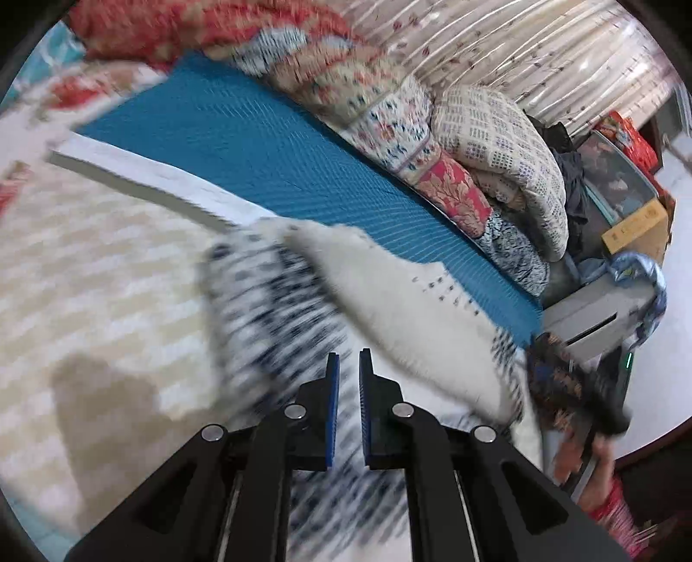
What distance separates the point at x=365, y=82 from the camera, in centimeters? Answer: It's roughly 40 centimeters from the lens.
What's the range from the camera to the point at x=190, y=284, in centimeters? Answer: Approximately 18 centimeters.
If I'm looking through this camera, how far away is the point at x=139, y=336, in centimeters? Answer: Its depth is about 13 centimeters.
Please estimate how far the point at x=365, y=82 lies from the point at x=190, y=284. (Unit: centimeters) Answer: That's roughly 49 centimeters.
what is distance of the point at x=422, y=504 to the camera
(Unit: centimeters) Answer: Its depth is about 4 centimeters.
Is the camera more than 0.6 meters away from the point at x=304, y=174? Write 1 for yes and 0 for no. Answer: 0
